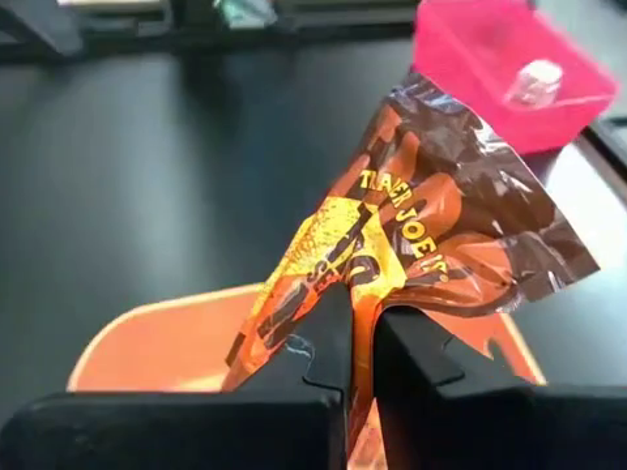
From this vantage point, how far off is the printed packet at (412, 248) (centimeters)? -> 9.9 centimeters
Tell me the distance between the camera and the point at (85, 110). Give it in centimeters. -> 40.3 centimeters
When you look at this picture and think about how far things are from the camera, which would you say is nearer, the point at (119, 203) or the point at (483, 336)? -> the point at (483, 336)
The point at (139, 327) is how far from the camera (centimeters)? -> 20.1 centimeters
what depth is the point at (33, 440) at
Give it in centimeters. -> 3.5 centimeters
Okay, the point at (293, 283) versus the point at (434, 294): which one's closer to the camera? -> the point at (434, 294)
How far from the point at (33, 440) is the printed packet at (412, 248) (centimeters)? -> 8.0 centimeters
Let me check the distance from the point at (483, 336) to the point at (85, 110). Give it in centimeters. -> 39.3 centimeters
